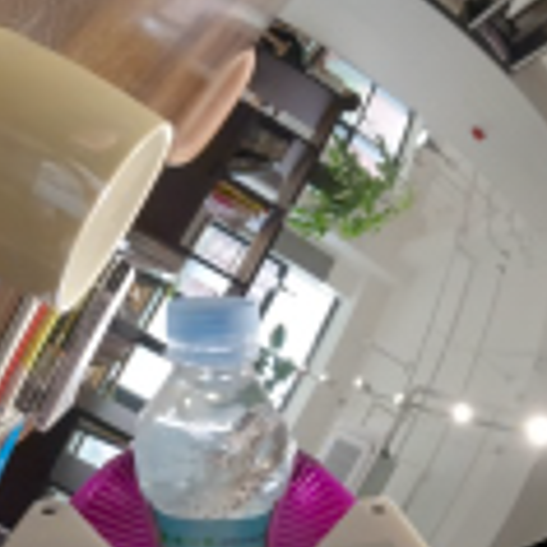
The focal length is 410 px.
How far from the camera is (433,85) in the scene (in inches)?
104.94

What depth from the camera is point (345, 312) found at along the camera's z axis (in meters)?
6.562

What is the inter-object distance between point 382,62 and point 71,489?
10.714 ft

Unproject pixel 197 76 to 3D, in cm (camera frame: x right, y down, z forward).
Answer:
(-10.3, -29.1, 53.9)

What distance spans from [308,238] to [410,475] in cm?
404.4

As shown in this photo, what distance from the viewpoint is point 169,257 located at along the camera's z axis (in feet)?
5.262

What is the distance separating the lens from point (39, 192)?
0.089 metres

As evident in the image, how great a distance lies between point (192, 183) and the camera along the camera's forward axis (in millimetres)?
1579

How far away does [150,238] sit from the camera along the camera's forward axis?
1.543 m

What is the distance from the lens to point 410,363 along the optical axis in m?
5.171

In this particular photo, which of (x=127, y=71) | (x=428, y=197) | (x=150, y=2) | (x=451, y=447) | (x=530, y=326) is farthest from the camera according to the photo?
(x=428, y=197)

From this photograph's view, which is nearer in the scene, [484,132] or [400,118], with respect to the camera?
[484,132]

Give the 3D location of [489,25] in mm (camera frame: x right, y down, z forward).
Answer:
(1462, -1550, 1909)

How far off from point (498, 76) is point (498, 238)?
9.069 feet

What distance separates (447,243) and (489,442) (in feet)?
10.830

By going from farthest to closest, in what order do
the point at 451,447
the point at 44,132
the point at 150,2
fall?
the point at 451,447
the point at 150,2
the point at 44,132

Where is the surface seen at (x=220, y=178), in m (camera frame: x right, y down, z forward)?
(-0.209, -0.388, 1.611)

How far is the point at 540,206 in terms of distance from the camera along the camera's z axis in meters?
3.186

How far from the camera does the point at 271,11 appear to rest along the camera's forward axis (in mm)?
811

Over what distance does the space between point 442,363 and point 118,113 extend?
5.096 metres

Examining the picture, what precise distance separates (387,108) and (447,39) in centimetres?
521.3

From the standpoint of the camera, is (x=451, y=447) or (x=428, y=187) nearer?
(x=451, y=447)

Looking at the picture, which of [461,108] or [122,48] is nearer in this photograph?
[122,48]
